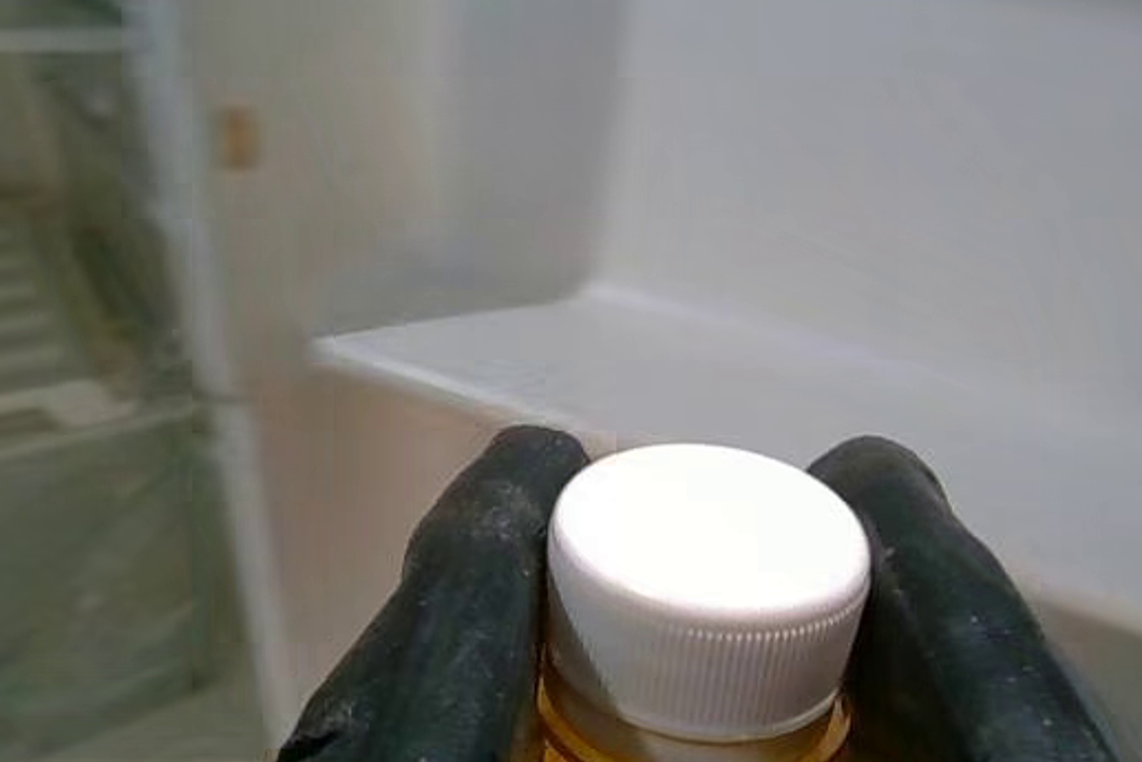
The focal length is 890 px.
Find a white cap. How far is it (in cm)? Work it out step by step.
Pixel: (712, 570)
Endpoints: (553, 607), (860, 607)
Apparent size = 860 - 553 = 307 px
Actual size ≈ 2.5 cm
Distance = focal length × actual size / apparent size = 890 × 2.5 / 307 = 7.2 cm
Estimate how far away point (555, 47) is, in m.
0.25
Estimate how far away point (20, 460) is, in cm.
43.2
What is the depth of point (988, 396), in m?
0.24
